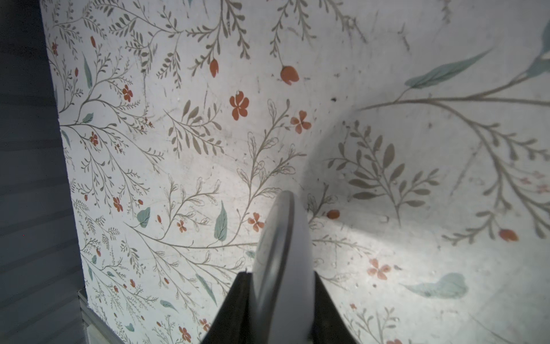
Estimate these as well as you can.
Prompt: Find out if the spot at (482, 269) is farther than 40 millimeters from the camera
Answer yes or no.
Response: Yes.

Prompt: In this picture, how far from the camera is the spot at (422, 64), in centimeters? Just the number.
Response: 8.6

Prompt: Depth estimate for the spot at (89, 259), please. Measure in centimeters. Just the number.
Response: 30.6

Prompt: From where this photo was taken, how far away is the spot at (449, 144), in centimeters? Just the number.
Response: 8.8

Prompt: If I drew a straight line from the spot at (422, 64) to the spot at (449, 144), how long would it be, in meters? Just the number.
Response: 0.036

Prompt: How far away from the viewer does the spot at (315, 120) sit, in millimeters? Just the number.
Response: 112

